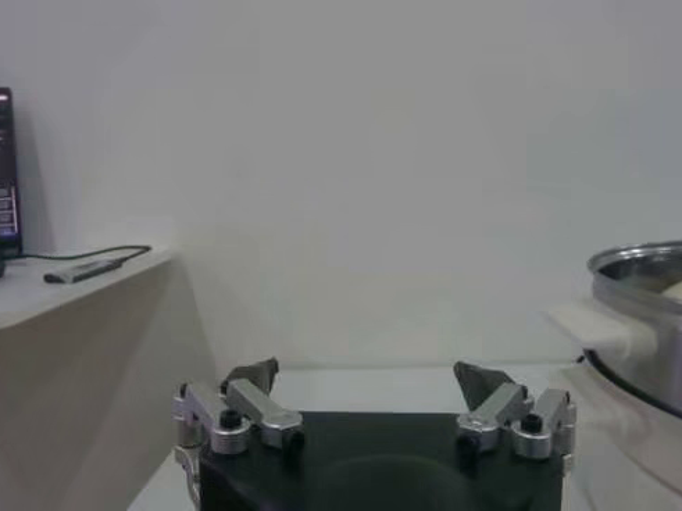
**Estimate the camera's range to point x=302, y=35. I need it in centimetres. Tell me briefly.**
Close to 66.1 centimeters.

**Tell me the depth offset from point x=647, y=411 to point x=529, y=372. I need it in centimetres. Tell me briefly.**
Roughly 35.6 centimeters farther from the camera.

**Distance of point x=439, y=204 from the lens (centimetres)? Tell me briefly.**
I'd estimate 67.1 centimeters.

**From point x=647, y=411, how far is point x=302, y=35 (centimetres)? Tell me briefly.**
I'd say 61.4 centimeters.

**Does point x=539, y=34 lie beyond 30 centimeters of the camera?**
yes

